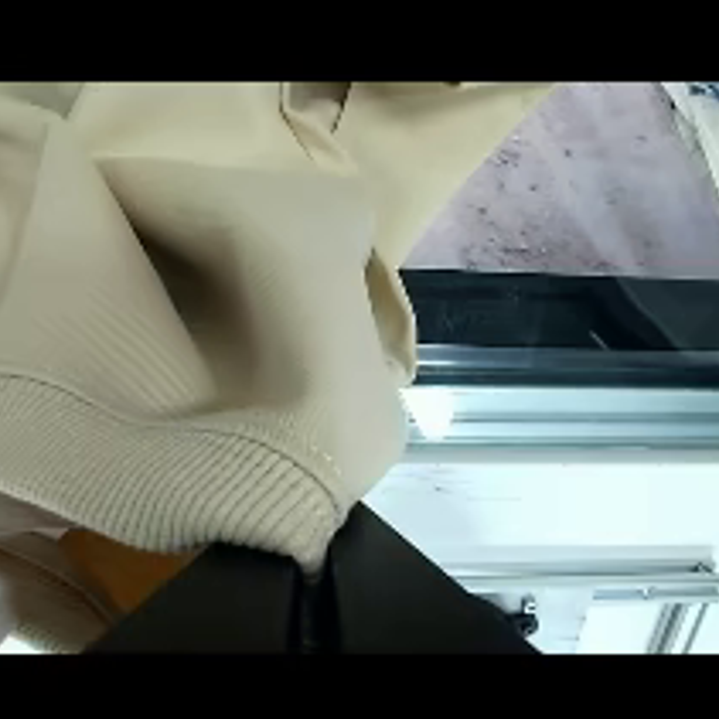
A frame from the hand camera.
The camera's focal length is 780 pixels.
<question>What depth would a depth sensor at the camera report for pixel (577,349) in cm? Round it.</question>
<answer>42 cm.</answer>
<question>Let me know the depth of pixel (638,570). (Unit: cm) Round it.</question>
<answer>50 cm.</answer>
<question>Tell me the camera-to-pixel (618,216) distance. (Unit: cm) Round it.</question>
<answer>About 40 cm.</answer>
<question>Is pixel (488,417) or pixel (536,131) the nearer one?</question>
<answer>Going with pixel (536,131).</answer>
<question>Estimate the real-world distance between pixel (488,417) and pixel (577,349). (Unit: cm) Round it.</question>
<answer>Looks like 6 cm.</answer>
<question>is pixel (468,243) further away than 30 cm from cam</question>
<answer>Yes</answer>
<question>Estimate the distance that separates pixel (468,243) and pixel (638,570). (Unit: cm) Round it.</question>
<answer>Around 25 cm.</answer>
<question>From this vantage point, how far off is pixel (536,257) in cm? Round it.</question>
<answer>Somewhere near 40 cm.</answer>
